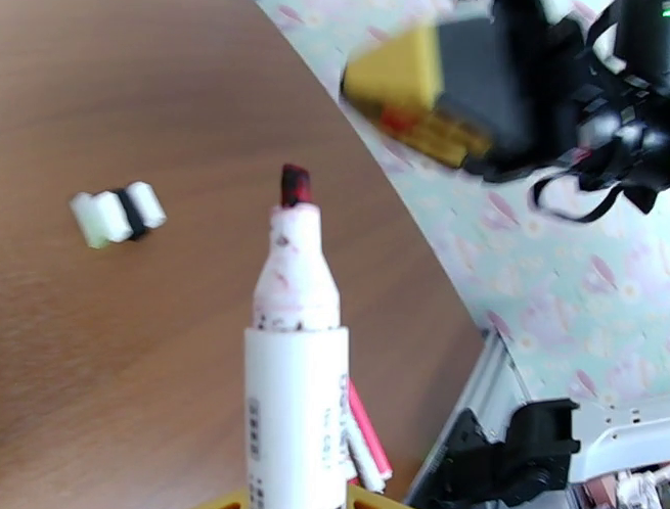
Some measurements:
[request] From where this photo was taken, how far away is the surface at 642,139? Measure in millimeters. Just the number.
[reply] 167
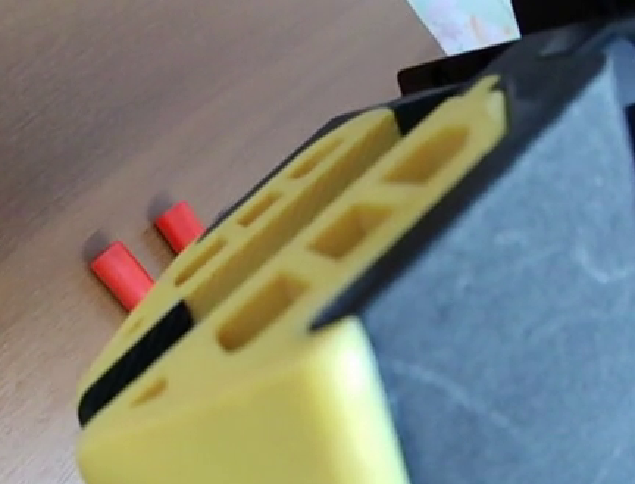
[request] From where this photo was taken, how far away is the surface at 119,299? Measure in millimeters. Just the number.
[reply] 235
